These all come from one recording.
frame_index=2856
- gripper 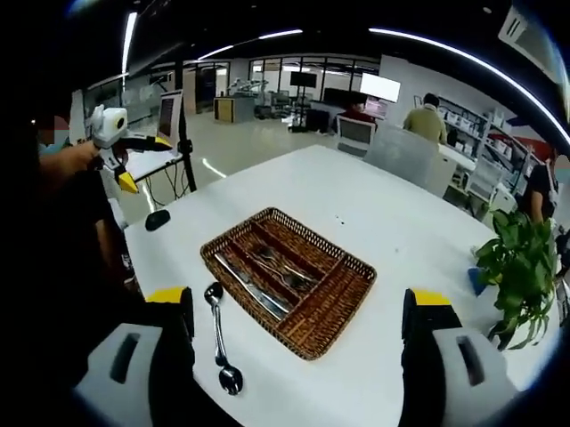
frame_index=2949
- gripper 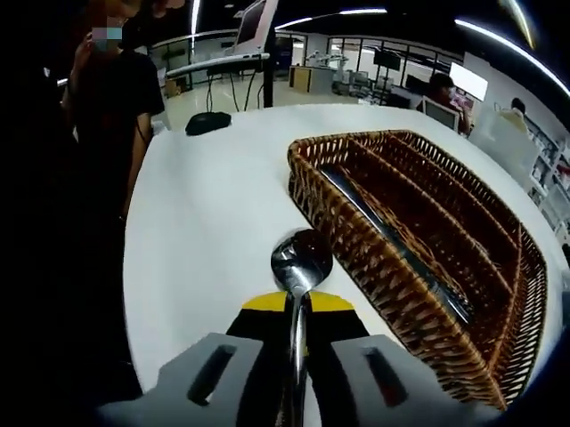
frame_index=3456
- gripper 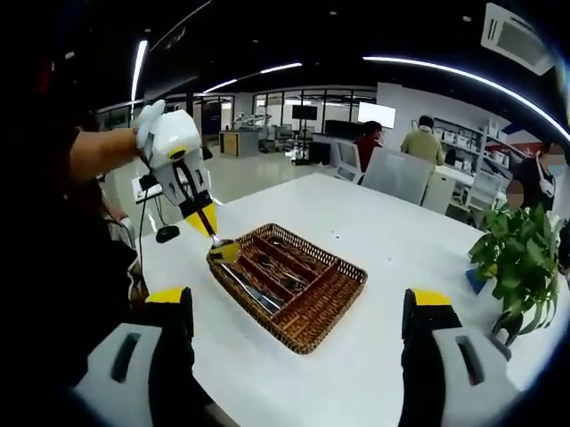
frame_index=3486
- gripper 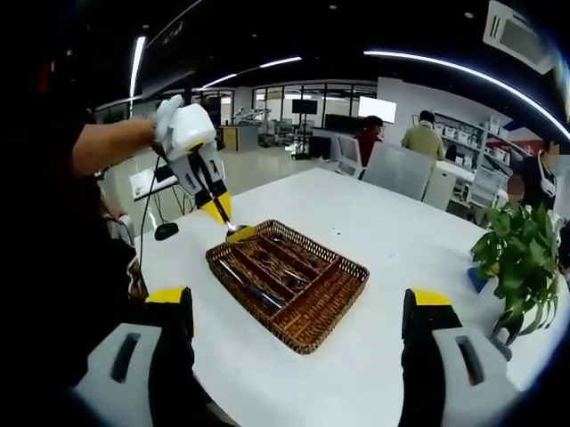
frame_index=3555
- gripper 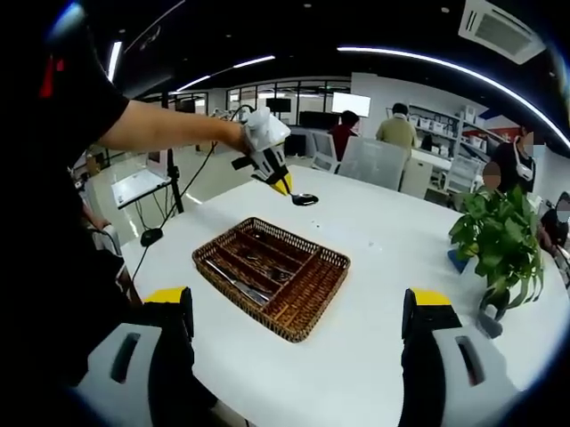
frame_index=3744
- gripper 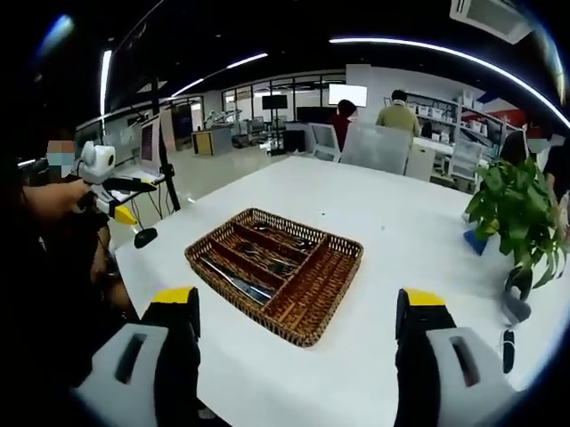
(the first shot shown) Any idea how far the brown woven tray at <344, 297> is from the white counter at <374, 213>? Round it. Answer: 37 cm
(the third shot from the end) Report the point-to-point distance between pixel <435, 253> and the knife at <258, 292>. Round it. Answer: 61 cm
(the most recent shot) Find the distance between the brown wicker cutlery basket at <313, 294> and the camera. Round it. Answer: 34 cm
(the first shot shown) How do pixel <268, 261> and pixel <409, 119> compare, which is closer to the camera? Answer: pixel <268, 261>
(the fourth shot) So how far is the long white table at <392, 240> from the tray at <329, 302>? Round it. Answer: 36 cm
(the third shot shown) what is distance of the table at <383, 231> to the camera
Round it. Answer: 68 cm
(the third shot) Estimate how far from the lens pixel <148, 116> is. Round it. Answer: 14 cm
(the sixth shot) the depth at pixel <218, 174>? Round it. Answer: 355 cm
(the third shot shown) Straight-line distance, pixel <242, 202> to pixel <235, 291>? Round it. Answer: 54 cm
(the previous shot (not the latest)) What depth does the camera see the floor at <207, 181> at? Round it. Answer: 329 cm
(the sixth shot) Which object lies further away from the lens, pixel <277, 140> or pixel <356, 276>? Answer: pixel <277, 140>
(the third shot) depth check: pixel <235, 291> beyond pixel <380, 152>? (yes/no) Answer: no
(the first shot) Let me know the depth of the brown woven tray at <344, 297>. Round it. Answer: 38 cm
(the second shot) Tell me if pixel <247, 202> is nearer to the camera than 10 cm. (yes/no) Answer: no
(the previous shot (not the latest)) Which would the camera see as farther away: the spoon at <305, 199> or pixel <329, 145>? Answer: pixel <329, 145>
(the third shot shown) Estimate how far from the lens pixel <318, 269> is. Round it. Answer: 50 cm
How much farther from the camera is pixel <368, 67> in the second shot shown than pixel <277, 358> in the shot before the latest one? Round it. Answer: 428 cm
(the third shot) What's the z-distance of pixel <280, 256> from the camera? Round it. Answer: 50 cm
